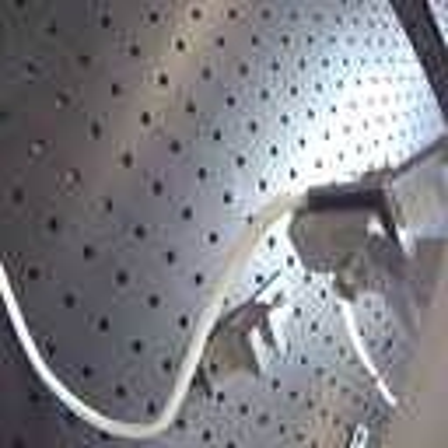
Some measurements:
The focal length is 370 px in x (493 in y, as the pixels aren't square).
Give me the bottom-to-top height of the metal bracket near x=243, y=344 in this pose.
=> 28 millimetres
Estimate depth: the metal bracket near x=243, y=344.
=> 253 millimetres
